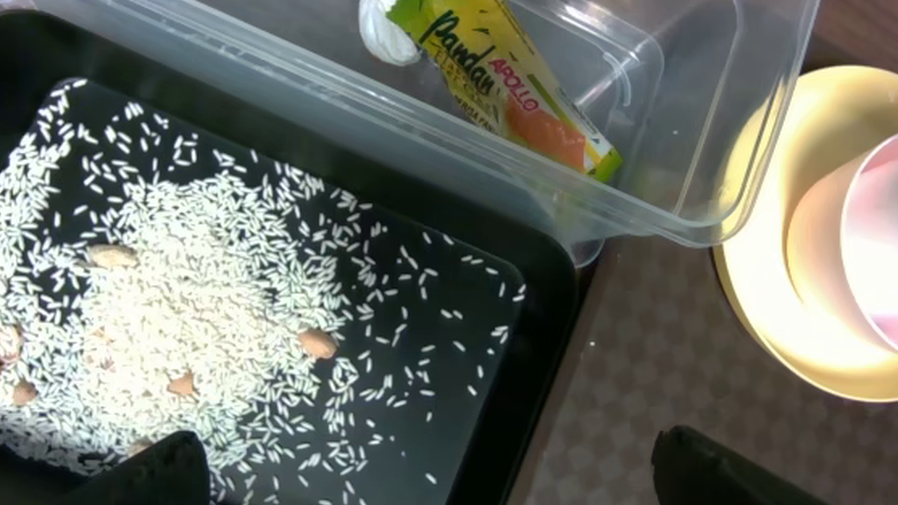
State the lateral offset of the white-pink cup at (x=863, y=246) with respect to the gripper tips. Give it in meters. Best guess: 0.240m to the right.
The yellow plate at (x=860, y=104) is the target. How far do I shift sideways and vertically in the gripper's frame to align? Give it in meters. It's 0.258m to the right and 0.026m up in the gripper's frame.
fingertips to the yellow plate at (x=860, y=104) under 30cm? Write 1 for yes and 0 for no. 0
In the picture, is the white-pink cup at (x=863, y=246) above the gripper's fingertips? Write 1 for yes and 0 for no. 1.
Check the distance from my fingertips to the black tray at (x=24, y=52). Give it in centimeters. That's about 24.6cm.
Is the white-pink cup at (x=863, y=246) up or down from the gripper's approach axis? Shift down.
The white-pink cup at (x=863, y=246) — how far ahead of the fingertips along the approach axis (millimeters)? 191mm ahead.
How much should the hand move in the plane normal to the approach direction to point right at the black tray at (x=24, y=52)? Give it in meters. In the gripper's own frame, pointing the fingers straight at the black tray at (x=24, y=52) calls for a shift of 0.171m to the left and 0.059m up.
